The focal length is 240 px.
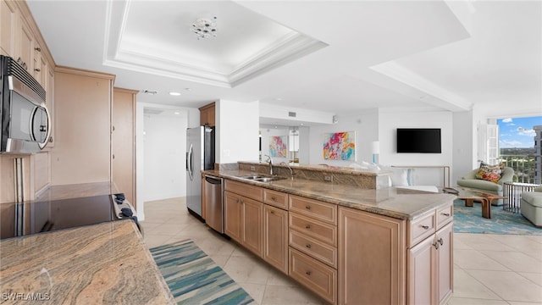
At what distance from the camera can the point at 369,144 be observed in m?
7.05

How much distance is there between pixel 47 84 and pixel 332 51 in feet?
8.13

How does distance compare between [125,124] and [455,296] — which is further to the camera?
[125,124]

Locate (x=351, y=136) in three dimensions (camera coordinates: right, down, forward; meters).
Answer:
(2.48, -0.48, 7.46)

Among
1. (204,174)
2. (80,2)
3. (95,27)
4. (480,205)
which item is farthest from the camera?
(480,205)

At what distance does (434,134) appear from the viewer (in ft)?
22.0

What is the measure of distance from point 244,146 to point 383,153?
4.51 m

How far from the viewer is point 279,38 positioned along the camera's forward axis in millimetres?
2406

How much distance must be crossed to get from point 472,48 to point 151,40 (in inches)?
141

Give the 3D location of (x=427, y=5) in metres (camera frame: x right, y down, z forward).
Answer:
(0.90, -0.84, 1.39)

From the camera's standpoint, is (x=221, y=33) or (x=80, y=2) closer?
(x=80, y=2)

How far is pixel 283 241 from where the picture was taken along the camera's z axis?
7.47ft

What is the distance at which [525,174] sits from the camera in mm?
6844

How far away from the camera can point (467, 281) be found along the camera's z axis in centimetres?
230

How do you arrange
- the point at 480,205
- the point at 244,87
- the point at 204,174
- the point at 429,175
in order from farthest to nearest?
1. the point at 429,175
2. the point at 480,205
3. the point at 204,174
4. the point at 244,87

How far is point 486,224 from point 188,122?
5673 millimetres

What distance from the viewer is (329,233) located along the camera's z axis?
184 cm

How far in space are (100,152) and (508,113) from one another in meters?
10.2

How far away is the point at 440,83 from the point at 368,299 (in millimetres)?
4235

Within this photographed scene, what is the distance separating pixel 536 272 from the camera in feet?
8.09

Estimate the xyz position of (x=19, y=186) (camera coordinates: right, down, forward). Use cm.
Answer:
(-165, 23, 160)

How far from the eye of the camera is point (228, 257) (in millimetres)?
2848

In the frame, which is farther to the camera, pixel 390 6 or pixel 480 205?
pixel 480 205
